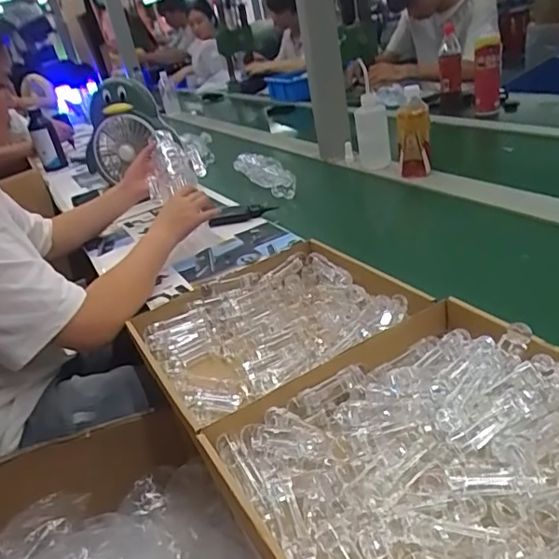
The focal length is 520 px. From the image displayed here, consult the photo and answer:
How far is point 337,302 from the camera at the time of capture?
2.262ft

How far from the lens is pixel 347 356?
0.545 metres

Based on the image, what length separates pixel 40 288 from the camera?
28.24 inches

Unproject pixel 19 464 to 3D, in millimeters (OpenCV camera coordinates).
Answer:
(-361, 257, 729)

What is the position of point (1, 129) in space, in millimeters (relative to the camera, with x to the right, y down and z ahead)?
(-468, -253, 883)

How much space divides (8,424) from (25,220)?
44.1 centimetres

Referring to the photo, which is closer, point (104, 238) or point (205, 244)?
point (205, 244)

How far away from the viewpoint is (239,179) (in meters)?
1.481

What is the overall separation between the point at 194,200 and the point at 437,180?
0.508 meters

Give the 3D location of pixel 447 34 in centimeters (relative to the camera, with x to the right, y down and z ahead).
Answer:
(50.2, -73.2, 156.6)

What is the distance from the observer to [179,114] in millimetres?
2710

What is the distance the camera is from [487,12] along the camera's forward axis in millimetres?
1992

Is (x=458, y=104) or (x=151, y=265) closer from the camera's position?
(x=151, y=265)

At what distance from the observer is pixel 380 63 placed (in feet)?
6.346

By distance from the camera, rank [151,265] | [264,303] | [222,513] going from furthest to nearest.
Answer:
[151,265] → [264,303] → [222,513]

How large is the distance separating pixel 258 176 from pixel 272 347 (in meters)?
0.743

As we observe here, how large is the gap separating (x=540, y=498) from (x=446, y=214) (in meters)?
0.851

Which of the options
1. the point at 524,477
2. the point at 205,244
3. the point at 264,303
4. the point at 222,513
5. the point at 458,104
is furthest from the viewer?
the point at 458,104

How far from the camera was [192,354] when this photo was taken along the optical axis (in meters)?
0.663

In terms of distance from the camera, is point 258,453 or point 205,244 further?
point 205,244

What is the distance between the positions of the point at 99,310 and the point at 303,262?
0.316 metres

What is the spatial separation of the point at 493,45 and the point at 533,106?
0.240 m

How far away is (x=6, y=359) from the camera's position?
73.3 centimetres
